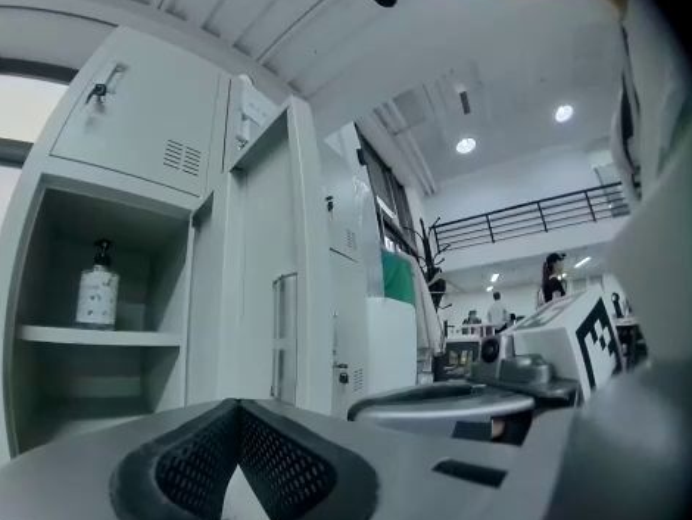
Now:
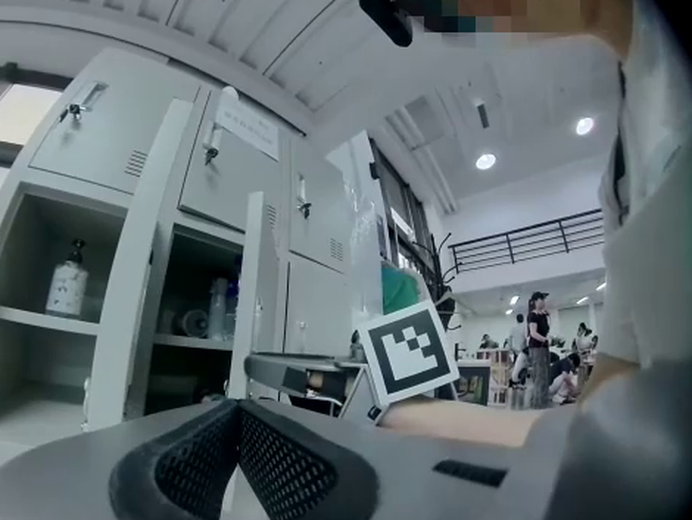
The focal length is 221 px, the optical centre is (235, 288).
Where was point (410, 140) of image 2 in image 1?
[392, 125]
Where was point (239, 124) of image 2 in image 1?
[261, 114]
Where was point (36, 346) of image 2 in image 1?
[51, 360]
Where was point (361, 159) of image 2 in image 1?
[349, 146]
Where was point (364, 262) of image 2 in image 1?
[367, 249]
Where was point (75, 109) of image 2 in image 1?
[101, 90]
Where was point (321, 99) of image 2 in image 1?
[314, 87]
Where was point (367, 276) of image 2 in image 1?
[370, 261]
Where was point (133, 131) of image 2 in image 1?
[164, 119]
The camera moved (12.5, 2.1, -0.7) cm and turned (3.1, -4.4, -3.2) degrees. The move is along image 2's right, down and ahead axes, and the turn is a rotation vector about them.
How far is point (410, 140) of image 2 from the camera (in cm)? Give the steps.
Same point in image 1: (392, 125)
Lens distortion: too large to triangulate
Estimated depth ≈ 321.1 cm
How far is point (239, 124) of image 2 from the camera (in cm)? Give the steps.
Same point in image 1: (261, 114)
Lens distortion: too large to triangulate
Estimated depth ≈ 52.2 cm
